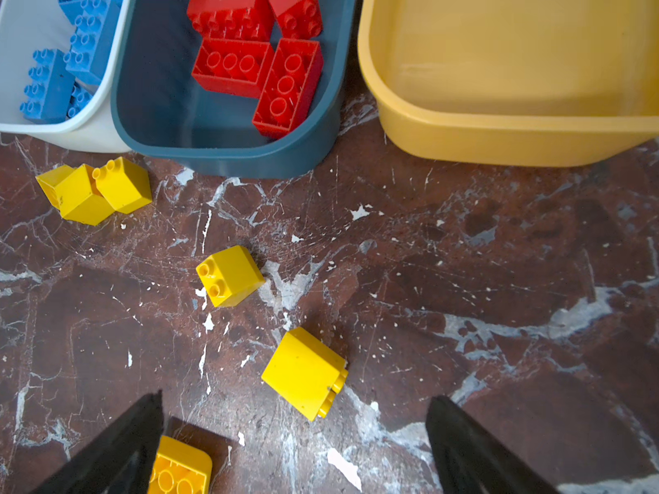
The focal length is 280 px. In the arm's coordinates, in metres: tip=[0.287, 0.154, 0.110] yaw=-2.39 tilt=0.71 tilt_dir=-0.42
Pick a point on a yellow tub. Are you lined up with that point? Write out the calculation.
Yellow tub: pixel (543, 83)
Where the gripper would land, going straight down: (330, 365)
Offset right in the picture ≈ 0.130 m
Offset up in the picture ≈ 0.160 m
Picture right, in the arm's axes = (cos(yaw), sin(yaw)) = (cos(-2.39), sin(-2.39)) = (-0.731, -0.683)
Picture up, in the arm's axes = (-sin(yaw), cos(yaw)) = (0.683, -0.731)
Move = offset right × picture right + offset up × picture up = 0.130 × (-0.731, -0.683) + 0.160 × (0.683, -0.731) = (0.014, -0.206) m
New position = tip + move = (0.287, 0.154) + (0.014, -0.206) = (0.301, -0.052) m
Distance to move = √(0.014² + (-0.206)²) = 0.206 m
Lined up (within 0.02 m)? 0.206 ≥ 0.02, so no
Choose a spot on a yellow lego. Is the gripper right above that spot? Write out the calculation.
Yellow lego: pixel (230, 275)
Where the gripper would land, going straight down: (330, 365)
Offset right in the picture ≈ -0.072 m
Offset up in the picture ≈ 0.051 m
Picture right, in the arm's axes = (cos(yaw), sin(yaw)) = (cos(-2.39), sin(-2.39)) = (-0.731, -0.683)
Picture up, in the arm's axes = (-sin(yaw), cos(yaw)) = (0.683, -0.731)
Move = offset right × picture right + offset up × picture up = -0.072 × (-0.731, -0.683) + 0.051 × (0.683, -0.731) = (0.087, 0.012) m
New position = tip + move = (0.287, 0.154) + (0.087, 0.012) = (0.374, 0.166) m
Distance to move = √(0.087² + 0.012²) = 0.088 m
Lined up (within 0.02 m)? 0.088 ≥ 0.02, so no
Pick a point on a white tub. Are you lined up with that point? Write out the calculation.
White tub: pixel (33, 26)
Where the gripper would land, going straight down: (330, 365)
Offset right in the picture ≈ -0.288 m
Offset up in the picture ≈ 0.281 m
Picture right, in the arm's axes = (cos(yaw), sin(yaw)) = (cos(-2.39), sin(-2.39)) = (-0.731, -0.683)
Picture up, in the arm's axes = (-sin(yaw), cos(yaw)) = (0.683, -0.731)
Move = offset right × picture right + offset up × picture up = -0.288 × (-0.731, -0.683) + 0.281 × (0.683, -0.731) = (0.402, -0.009) m
New position = tip + move = (0.287, 0.154) + (0.402, -0.009) = (0.689, 0.145) m
Distance to move = √(0.402² + (-0.009)²) = 0.402 m
Lined up (within 0.02 m)? 0.402 ≥ 0.02, so no
